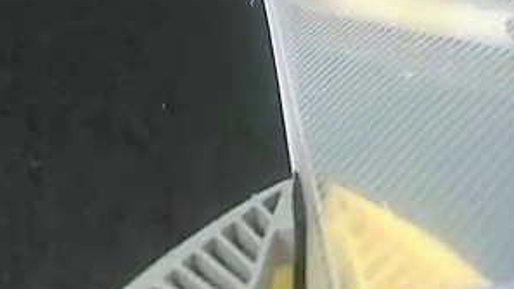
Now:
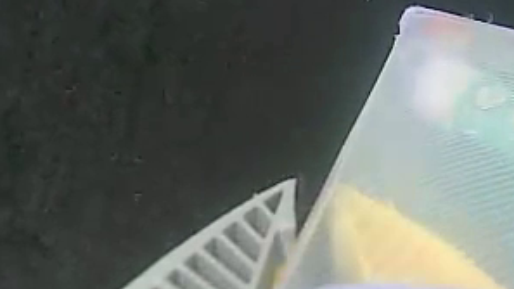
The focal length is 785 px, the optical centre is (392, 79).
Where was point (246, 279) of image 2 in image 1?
on the gripper
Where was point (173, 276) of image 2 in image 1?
on the gripper
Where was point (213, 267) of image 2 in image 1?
on the gripper
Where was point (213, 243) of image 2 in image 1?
on the gripper
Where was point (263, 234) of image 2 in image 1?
on the gripper
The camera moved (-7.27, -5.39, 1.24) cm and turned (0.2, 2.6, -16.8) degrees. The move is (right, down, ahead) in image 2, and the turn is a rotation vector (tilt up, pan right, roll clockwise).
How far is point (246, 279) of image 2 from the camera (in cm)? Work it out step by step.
Match in image 1: it moves with the camera, so can't triangulate
Estimated depth ≈ 10.6 cm
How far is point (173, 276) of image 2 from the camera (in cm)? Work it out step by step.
Match in image 1: it moves with the camera, so can't triangulate
Estimated depth ≈ 10.4 cm
